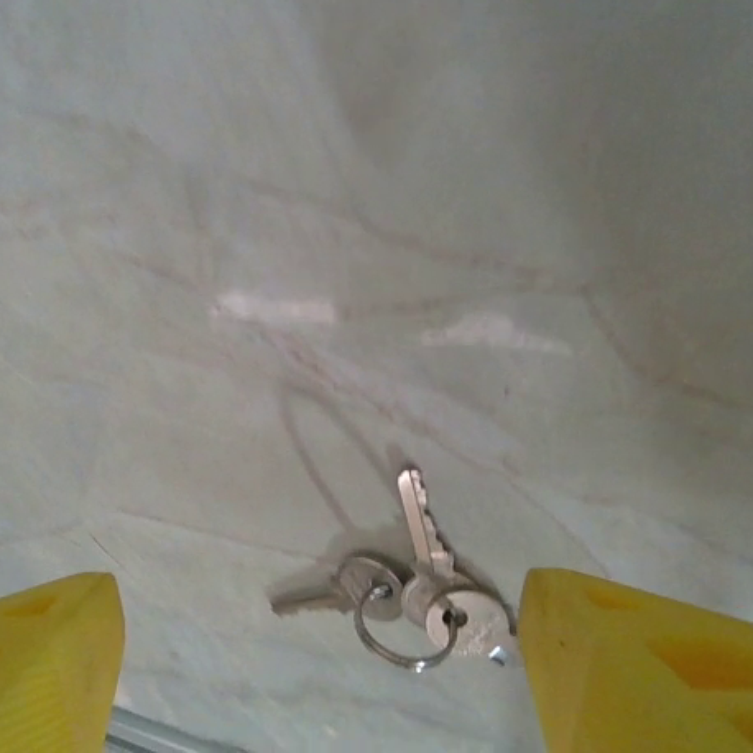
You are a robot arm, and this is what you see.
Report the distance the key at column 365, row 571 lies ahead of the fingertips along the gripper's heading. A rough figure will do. Approx. 0.04 meters
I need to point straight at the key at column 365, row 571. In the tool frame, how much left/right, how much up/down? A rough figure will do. 0.01 meters to the right, 0.03 meters down
